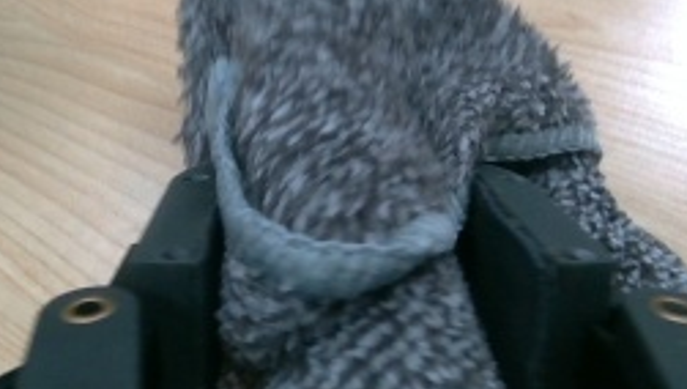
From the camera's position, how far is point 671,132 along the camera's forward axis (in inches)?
7.06

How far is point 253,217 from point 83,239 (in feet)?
0.371

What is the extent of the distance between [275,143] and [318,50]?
0.018 meters

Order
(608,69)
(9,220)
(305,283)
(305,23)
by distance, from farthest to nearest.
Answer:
(608,69) > (9,220) > (305,23) > (305,283)

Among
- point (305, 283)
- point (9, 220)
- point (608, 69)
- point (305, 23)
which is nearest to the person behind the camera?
point (305, 283)

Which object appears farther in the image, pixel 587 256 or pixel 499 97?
pixel 499 97

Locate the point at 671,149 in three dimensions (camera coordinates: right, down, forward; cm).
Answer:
(9.3, -1.3, 17.6)

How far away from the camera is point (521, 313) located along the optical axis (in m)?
0.073

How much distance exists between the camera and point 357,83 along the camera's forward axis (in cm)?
8.5

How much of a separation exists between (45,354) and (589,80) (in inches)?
7.12

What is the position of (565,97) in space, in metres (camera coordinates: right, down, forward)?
(0.038, -0.017, 0.105)

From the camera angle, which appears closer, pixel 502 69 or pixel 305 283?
pixel 305 283

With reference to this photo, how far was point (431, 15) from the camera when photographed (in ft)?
0.329

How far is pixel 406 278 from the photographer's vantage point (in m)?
0.072

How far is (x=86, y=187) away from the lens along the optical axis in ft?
0.583

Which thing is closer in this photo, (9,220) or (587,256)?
(587,256)

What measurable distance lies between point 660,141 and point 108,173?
0.165 metres

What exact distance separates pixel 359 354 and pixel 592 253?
0.096 ft

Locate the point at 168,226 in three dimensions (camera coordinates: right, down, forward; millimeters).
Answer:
(-23, 4, 77)

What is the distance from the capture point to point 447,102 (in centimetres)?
9.4

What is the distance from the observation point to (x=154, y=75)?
0.205 metres

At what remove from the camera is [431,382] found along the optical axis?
2.50 inches

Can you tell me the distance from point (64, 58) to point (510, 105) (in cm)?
17.9
